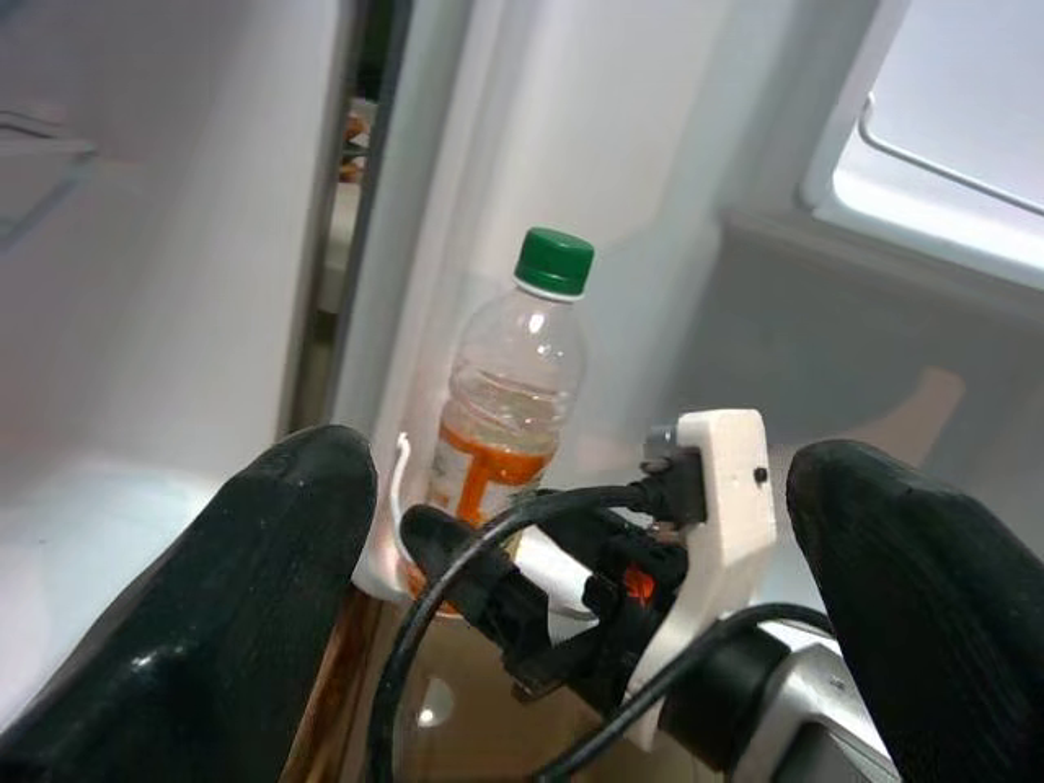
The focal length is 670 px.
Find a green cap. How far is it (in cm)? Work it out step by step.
Pixel: (557, 260)
Edge pixels: (521, 252), (587, 272)
Size in the image = sqrt((587 - 521)^2 + (272 - 252)^2) = 69 px
True size ≈ 2.8 cm
Depth = focal length * true size / size in the image = 670 * 2.8 / 69 = 27.2 cm
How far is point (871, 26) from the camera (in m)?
0.27
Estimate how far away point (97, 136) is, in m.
0.32
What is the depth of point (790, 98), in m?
0.30
